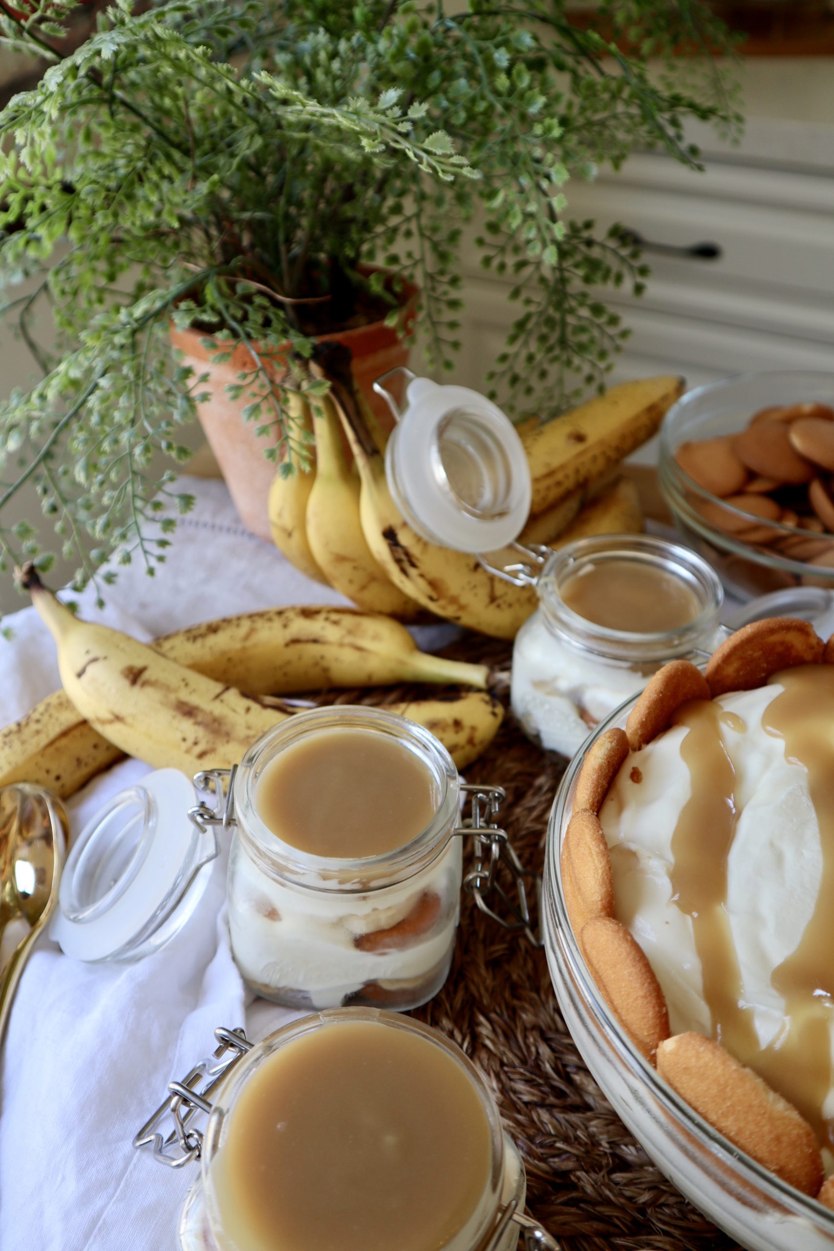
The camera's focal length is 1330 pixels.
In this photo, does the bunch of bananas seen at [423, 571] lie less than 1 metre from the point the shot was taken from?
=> Yes
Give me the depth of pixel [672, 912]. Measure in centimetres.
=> I'd say 36.6 centimetres.
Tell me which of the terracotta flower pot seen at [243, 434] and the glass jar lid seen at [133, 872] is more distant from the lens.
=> The terracotta flower pot is the farther one.
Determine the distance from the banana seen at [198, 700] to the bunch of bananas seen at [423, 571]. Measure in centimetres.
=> I get 10.6 centimetres.
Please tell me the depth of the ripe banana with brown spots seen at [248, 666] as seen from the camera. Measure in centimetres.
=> Estimated at 54.7 centimetres.
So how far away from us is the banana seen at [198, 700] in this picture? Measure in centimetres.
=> I'd estimate 49.6 centimetres.
